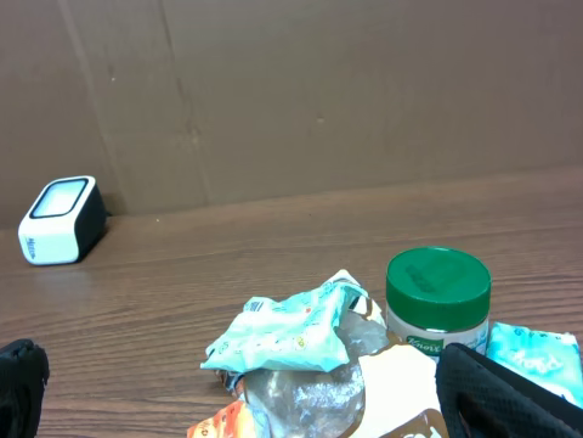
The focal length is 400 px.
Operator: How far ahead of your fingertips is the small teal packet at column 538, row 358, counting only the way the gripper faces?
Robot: Around 12.3 cm
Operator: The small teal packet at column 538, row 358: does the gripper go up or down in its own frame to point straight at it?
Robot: Down
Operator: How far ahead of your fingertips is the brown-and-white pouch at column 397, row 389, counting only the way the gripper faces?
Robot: Around 9.8 cm
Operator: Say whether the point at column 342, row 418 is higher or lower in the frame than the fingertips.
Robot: Lower
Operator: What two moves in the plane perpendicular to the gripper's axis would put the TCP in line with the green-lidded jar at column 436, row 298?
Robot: 11.6 cm to the right and 7.6 cm down
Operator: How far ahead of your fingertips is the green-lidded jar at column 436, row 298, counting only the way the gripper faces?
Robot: Around 13.0 cm
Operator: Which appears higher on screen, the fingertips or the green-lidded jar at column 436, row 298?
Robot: The green-lidded jar at column 436, row 298
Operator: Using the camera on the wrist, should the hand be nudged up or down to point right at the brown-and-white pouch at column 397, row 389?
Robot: Down
